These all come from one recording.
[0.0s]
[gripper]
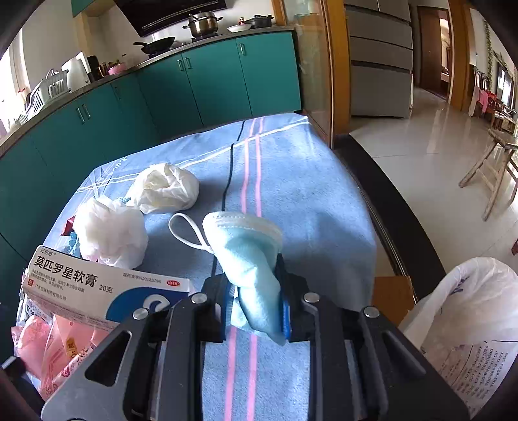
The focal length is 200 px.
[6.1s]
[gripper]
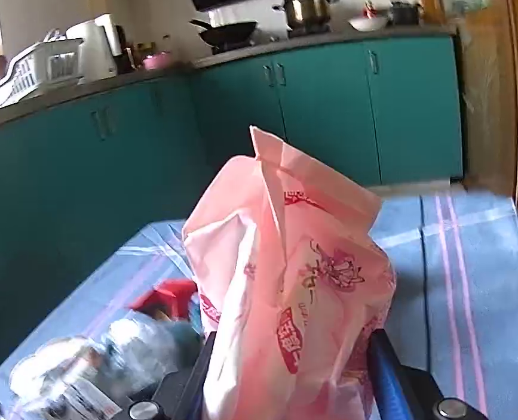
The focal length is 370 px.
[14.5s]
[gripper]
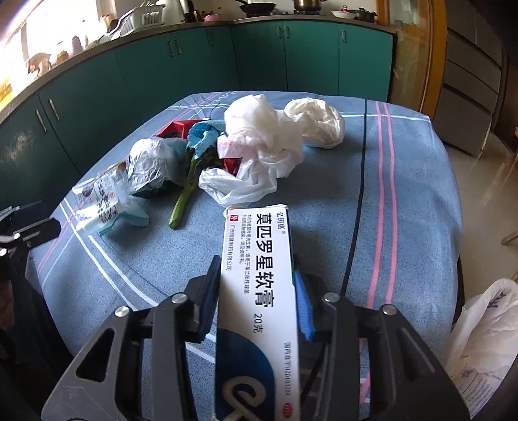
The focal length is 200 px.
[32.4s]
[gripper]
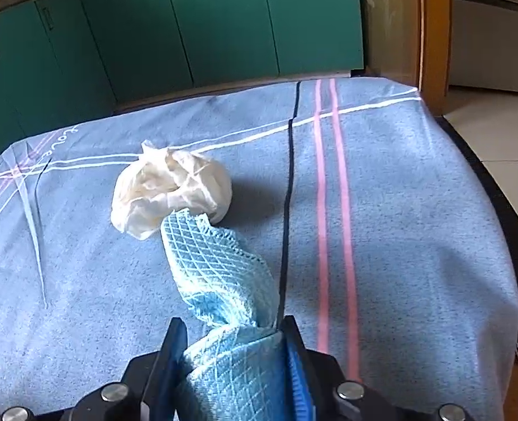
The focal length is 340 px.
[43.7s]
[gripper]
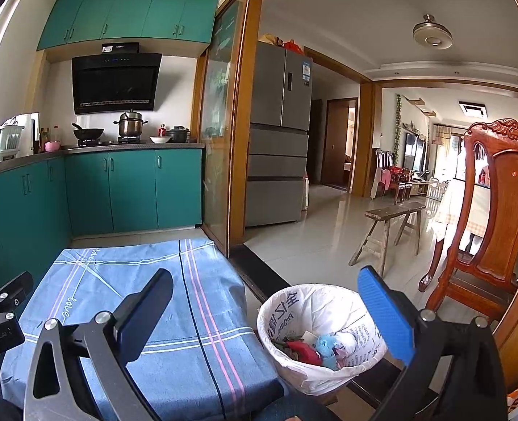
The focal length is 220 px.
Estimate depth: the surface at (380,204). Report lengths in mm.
Roughly 3490 mm from the viewpoint.

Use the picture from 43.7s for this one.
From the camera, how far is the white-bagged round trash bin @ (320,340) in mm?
It's about 459 mm away.

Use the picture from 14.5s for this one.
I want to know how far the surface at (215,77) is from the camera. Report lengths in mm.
Estimated at 1176 mm.

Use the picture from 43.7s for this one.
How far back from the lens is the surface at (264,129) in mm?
Looks like 1925 mm.

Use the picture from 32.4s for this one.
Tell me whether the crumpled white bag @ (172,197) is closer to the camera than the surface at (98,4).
yes

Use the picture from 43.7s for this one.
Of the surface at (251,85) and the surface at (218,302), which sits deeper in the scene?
The surface at (251,85), it's more distant.

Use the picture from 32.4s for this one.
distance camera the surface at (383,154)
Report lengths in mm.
213 mm.

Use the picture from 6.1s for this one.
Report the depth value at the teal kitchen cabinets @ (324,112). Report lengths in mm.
Maybe 1653 mm.

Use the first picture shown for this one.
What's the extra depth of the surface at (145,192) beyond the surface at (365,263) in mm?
About 38 mm.

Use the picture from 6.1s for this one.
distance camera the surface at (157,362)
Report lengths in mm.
It's roughly 231 mm from the lens.

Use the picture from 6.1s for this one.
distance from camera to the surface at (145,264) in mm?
Depth: 460 mm.

